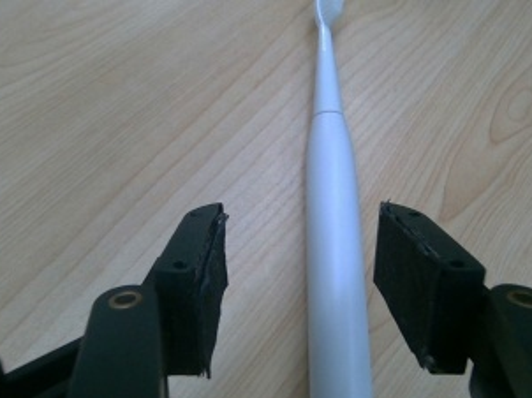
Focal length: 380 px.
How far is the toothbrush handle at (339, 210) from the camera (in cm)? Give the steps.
Actual size ≈ 2.3 cm
Edges: (307, 212), (358, 210)
Size in pixels = sqrt((358 - 307)^2 + (212 - 210)^2) = 51 px
Depth = focal length * actual size / size in pixels = 380 * 2.3 / 51 = 17.1 cm
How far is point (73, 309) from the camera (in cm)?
17.3
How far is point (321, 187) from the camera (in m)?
0.18
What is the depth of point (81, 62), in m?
0.21
